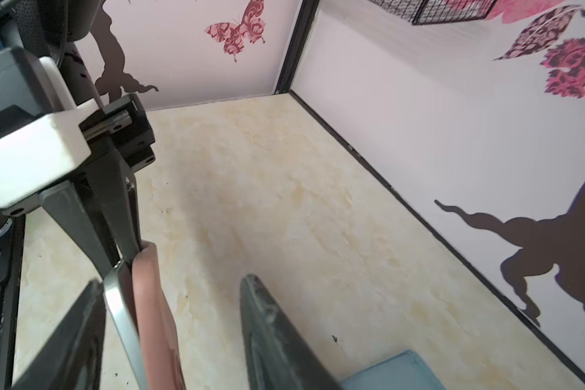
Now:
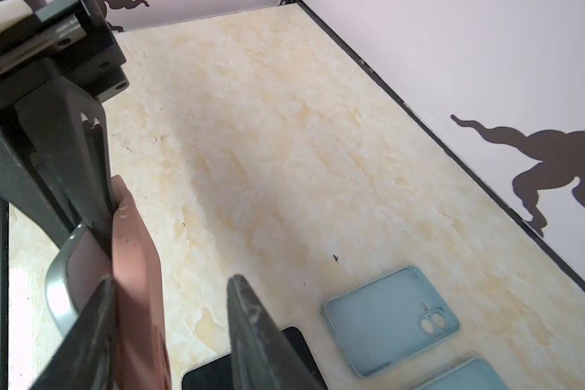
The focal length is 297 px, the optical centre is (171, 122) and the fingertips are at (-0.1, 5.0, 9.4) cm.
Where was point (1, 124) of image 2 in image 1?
[74, 181]
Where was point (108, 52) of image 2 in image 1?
[145, 134]
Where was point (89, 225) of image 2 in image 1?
[127, 261]
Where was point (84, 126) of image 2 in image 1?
[127, 186]
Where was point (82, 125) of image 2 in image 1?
[126, 185]
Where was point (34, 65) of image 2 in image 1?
[100, 141]
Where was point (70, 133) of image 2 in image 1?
[120, 189]
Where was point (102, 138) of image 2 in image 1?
[135, 198]
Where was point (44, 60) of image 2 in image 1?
[106, 138]
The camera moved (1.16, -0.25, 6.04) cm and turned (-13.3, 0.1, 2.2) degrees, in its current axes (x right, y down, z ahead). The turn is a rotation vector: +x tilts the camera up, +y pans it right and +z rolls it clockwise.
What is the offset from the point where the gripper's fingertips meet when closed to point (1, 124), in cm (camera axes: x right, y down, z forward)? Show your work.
In image 1: (74, 181)
Lens distortion: small
Without the rotation = (74, 181) rotated by (13.3, -0.1, -2.2) degrees = (76, 115)
Shift in x = 76 − 1 = 75 px
Pixels from centre = 76 − 171 = -95 px
Depth = (focal length × move right − pixels from centre × move ahead) ÷ shift = (297 × 1.16 − (-95) × 6.04) ÷ 75 = (344.52 − (-573.8)) ÷ 75 = 918.32 ÷ 75 = 12.2 cm
Right of the camera = (x − centre x) × depth ÷ focal length = (1 − 171) × 12.2 ÷ 297 = -7.0 cm
Down from the camera = (y − centre y) × depth ÷ focal length = (124 − 122) × 12.2 ÷ 297 = 0.1 cm
Offset = (right, down, depth) − fingertips = (-7.0, 0.1, 12.2) − (-0.1, 5.0, 9.4) = (-6.9, -4.9, 2.8) cm
Between the fingers? no
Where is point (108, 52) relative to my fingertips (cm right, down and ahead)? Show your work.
In image 1: (145, 134)
Lens distortion: small
Without the rotation = (145, 134) rotated by (13.3, -0.1, -2.2) degrees = (143, 65)
Shift in x = 143 − 108 = 35 px
Pixels from centre = 143 − 171 = -28 px
Depth = (focal length × move right − pixels from centre × move ahead) ÷ shift = (297 × 1.16 − (-28) × 6.04) ÷ 35 = (344.52 − (-169.12)) ÷ 35 = 513.64 ÷ 35 = 14.7 cm
Right of the camera ≈ -3.1 cm
Down from the camera ≈ -3.3 cm
Offset = (right, down, depth) − fingertips = (-3.1, -3.3, 14.7) − (-0.1, 5.0, 9.4) = (-3.0, -8.3, 5.3) cm
Between the fingers? no
